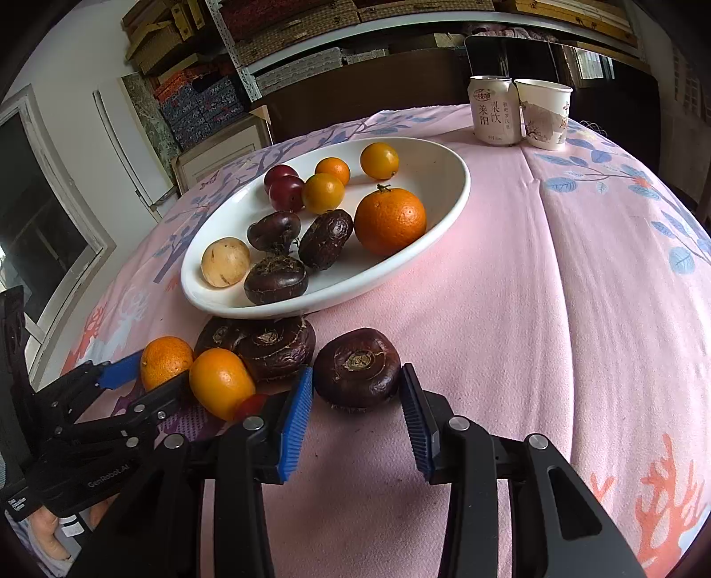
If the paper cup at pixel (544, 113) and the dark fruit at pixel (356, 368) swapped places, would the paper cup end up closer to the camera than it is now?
yes
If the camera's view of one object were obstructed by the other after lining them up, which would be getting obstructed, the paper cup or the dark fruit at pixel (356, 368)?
the paper cup
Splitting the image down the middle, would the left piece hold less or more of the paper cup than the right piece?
less
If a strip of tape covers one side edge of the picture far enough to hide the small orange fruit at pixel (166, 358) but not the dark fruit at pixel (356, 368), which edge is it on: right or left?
left
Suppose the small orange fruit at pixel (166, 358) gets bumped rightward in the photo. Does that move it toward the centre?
yes
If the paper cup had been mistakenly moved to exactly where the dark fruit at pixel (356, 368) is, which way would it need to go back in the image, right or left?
right
